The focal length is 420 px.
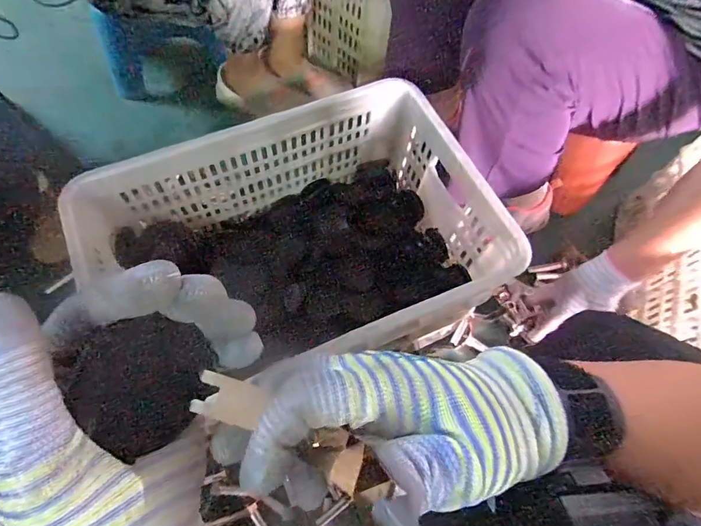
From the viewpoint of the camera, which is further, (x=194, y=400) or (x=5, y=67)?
(x=5, y=67)

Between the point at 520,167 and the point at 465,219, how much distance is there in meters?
0.13

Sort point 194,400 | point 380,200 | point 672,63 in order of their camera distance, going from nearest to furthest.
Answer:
point 194,400 < point 672,63 < point 380,200

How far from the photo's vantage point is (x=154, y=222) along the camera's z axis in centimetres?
65.9

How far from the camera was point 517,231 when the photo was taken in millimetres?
552

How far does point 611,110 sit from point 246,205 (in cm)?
57.9

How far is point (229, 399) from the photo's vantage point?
0.650 ft

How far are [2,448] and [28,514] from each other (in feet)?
0.08

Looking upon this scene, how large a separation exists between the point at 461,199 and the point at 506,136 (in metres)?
0.10

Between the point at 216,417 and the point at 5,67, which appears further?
the point at 5,67

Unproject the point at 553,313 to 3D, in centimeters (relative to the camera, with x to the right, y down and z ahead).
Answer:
(35.5, 8.8, 75.9)

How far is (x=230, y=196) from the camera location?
0.71 m

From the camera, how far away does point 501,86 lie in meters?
0.53

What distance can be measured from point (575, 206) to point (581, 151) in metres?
0.15

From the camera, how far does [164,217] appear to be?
0.67 m

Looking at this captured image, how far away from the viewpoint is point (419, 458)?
0.16 metres

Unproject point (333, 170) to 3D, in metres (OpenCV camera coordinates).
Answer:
(-0.033, -0.172, 0.778)

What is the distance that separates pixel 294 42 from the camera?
96.0cm

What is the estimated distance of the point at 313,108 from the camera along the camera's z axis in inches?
24.86

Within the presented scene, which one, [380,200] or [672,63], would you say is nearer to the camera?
[672,63]

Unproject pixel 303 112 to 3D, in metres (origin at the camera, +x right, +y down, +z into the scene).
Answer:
(-0.072, -0.226, 0.630)

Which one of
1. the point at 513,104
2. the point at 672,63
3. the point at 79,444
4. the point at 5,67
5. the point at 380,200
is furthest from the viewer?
the point at 5,67

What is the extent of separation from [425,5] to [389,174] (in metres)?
0.28
